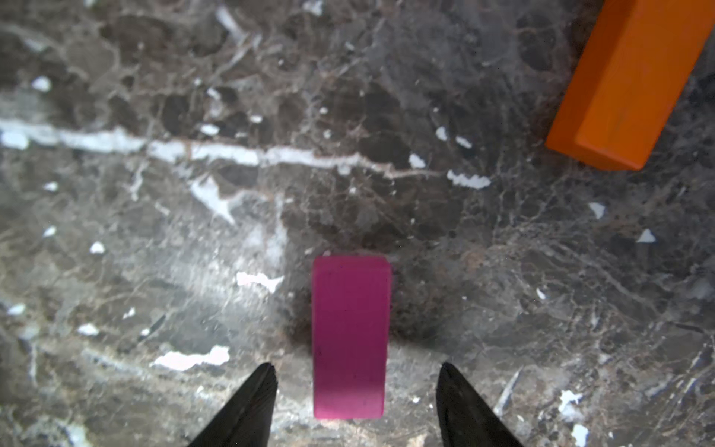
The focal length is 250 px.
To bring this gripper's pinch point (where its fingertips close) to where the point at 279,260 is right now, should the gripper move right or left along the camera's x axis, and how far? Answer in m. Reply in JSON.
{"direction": "left", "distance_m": 0.031}

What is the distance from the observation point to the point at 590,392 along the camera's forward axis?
0.126 meters

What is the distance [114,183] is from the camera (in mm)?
92

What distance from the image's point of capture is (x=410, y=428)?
0.405 ft

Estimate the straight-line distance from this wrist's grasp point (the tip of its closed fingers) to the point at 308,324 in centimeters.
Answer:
2.7

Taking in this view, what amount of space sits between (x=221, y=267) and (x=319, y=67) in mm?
80

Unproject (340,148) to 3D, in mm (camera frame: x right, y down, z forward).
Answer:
(-5, -28, 94)

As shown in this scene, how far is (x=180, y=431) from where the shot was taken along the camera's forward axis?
11.5 centimetres

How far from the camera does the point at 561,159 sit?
100mm

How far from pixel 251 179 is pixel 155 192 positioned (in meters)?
0.036

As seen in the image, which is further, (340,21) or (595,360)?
(595,360)

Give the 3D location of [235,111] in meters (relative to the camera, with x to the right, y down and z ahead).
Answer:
(-0.042, -0.039, 0.089)

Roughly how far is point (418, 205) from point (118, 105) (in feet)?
0.369

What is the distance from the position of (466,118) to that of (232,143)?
88mm

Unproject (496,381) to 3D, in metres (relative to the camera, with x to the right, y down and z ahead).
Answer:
(0.069, 0.068, 0.121)

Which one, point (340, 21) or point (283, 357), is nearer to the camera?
point (340, 21)

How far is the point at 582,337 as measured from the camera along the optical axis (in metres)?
0.118

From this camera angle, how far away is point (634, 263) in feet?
0.367

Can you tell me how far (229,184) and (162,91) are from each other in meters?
0.036

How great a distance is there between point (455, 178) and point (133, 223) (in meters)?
0.125

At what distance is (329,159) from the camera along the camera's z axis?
95 millimetres

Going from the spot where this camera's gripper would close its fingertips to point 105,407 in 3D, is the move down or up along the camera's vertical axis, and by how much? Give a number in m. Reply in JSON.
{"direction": "down", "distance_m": 0.023}

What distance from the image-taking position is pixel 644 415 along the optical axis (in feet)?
0.429

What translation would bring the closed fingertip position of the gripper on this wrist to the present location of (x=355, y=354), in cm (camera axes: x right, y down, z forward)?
(0.0, -0.6, 0.0)

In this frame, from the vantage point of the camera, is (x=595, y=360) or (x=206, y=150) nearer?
(x=206, y=150)
